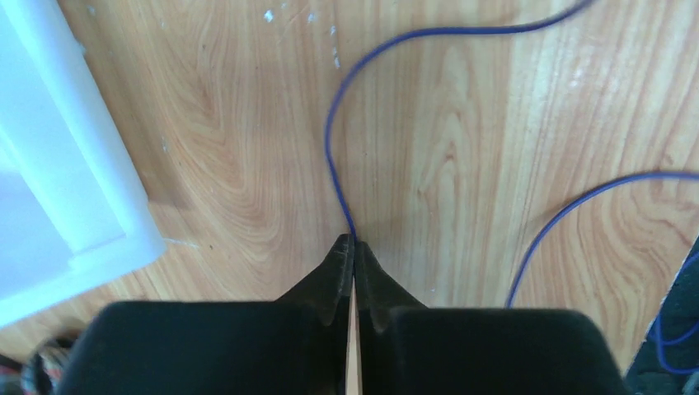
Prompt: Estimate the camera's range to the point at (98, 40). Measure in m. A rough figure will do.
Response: 0.13 meters

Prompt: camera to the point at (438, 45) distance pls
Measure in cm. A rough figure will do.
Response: 11 centimeters

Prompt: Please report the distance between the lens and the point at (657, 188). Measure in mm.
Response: 110 millimeters

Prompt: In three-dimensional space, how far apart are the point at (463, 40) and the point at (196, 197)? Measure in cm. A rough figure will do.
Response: 13 centimeters

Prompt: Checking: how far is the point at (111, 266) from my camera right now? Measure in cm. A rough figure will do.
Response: 13 centimeters

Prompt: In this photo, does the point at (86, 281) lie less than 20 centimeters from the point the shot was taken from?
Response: yes

